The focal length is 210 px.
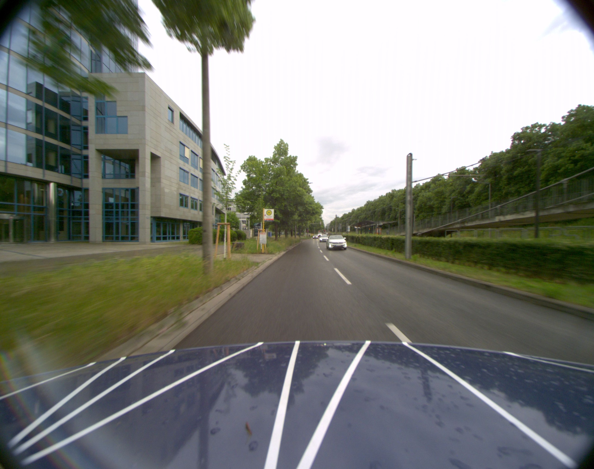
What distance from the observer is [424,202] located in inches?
2496

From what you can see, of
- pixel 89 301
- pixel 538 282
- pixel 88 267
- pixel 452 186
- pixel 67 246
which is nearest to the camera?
pixel 89 301

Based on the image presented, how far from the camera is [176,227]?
29689 mm

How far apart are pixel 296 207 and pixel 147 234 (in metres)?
16.9

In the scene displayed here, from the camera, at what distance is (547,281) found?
6035 mm

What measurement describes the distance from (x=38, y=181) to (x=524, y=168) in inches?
2662

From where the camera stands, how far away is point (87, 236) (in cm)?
2572

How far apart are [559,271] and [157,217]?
3193 cm

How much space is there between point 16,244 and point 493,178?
230 feet

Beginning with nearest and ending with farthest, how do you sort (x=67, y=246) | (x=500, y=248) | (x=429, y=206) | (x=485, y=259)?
(x=500, y=248) → (x=485, y=259) → (x=67, y=246) → (x=429, y=206)

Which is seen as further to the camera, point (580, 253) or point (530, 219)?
point (530, 219)

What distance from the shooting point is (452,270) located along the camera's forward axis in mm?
8479

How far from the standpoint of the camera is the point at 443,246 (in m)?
10.3

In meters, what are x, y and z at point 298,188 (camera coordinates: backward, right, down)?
(-22.05, 0.01, -5.13)

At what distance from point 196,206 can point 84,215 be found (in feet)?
42.1

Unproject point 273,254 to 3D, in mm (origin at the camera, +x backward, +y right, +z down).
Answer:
(-15996, -1864, 1337)

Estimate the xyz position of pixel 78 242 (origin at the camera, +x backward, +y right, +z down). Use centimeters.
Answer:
(-2322, -2441, 67)

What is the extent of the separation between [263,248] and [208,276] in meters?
10.7

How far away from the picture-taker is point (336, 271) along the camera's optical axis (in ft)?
32.0

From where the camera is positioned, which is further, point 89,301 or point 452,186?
point 452,186

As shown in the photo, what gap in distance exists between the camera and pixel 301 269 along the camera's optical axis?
1035 cm

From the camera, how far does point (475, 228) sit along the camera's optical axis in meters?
17.6

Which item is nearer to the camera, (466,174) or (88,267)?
(88,267)
